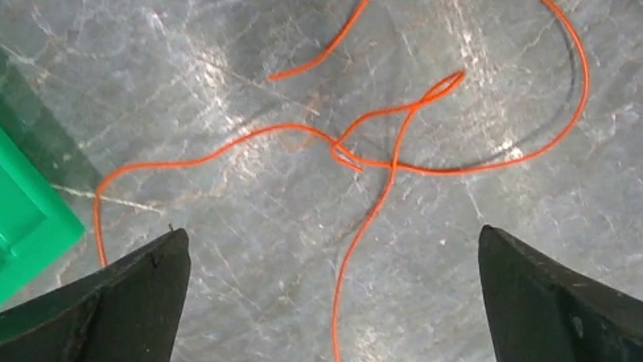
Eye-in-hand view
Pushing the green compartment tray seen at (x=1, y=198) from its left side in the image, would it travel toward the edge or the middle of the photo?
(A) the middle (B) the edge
A
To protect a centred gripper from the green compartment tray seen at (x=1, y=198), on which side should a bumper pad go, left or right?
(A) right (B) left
B
